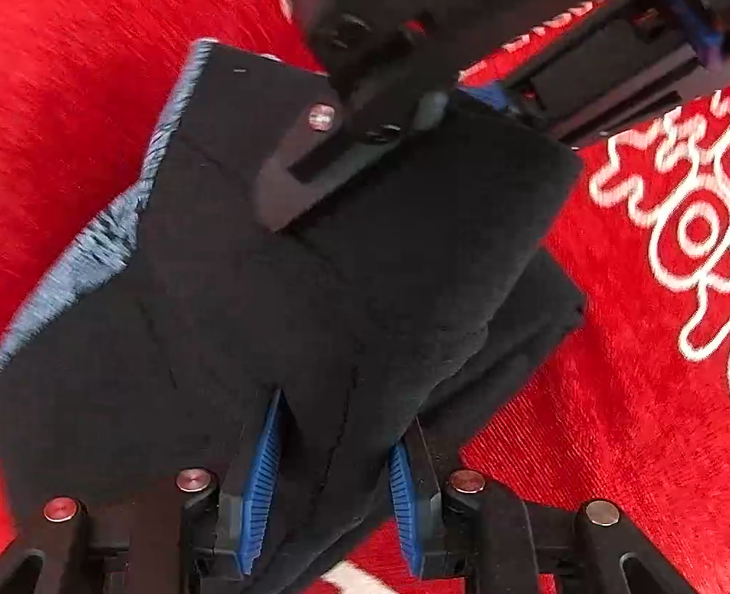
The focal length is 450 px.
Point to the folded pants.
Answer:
(303, 286)

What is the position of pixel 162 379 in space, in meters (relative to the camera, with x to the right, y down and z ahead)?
(-0.075, 0.032, 0.153)

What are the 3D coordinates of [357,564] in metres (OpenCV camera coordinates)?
(-0.001, 0.111, 0.161)

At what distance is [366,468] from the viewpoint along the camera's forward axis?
0.105m

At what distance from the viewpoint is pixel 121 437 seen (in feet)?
0.491

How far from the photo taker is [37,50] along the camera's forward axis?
0.552 ft

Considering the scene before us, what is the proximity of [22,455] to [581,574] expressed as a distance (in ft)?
0.719

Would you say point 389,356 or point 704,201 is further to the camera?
point 704,201

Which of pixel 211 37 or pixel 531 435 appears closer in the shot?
pixel 531 435

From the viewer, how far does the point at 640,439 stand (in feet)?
0.527

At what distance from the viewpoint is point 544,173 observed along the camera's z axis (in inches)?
3.30

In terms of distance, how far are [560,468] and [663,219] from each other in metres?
0.134

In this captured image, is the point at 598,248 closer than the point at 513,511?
No

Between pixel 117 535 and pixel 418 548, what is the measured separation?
0.052 metres

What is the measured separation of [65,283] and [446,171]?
0.200m

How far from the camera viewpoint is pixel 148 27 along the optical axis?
19.9 cm

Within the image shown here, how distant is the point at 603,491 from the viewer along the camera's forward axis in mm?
156

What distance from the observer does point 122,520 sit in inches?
2.58
